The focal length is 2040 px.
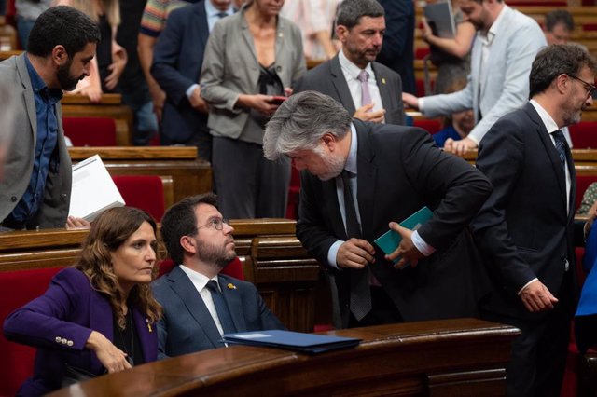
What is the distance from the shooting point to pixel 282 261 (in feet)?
20.3

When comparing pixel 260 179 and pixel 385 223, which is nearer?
pixel 385 223

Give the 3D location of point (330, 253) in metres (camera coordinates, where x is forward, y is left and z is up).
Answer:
(5.35, -0.08, -0.15)

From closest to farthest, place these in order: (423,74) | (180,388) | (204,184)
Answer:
(180,388)
(204,184)
(423,74)

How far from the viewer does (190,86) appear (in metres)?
8.81

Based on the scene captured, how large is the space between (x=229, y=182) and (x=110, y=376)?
14.9ft

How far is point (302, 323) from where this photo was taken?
247 inches

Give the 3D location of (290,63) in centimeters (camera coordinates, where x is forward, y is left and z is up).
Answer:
(830, 3, 55)

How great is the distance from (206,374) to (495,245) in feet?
6.64

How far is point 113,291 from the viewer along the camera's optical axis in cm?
457

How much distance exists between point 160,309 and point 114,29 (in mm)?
5145

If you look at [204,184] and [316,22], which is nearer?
[204,184]

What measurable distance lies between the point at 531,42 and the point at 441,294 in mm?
2763

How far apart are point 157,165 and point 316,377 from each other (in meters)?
4.07

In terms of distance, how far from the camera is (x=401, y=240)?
5176 millimetres

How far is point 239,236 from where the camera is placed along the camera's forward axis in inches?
243

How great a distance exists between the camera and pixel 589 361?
19.2 feet

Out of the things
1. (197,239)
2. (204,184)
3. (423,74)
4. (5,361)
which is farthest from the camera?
(423,74)

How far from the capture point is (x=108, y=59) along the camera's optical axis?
1002 cm

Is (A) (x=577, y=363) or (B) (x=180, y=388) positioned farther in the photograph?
(A) (x=577, y=363)

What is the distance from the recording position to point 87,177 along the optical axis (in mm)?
6297

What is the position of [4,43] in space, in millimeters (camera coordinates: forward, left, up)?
(12516, 1805, 952)

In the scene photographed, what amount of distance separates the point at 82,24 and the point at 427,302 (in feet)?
3.90
